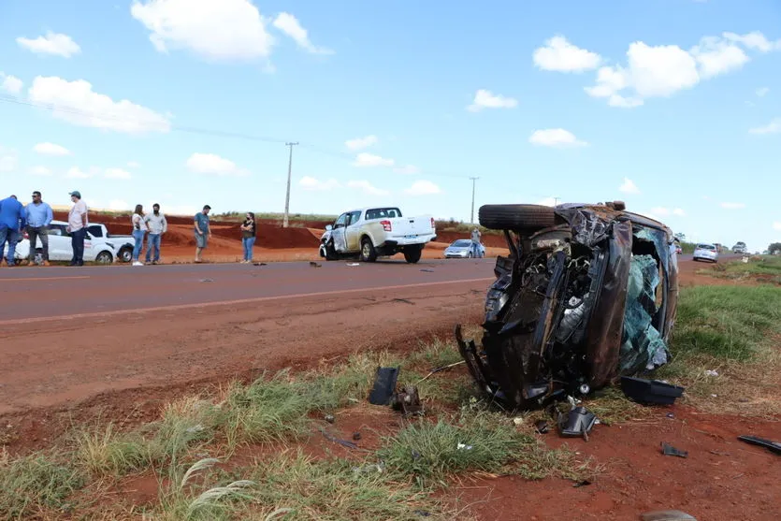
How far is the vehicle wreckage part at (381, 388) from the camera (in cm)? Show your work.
Edges: (387, 366), (379, 405)
True size ≈ 33.8 cm
Apparent size = √((387 − 379)² + (405 − 366)²) = 40 px
Focal length ≈ 660 px
Depth = focal length × true size ÷ apparent size = 660 × 33.8 ÷ 40 = 557.7 cm
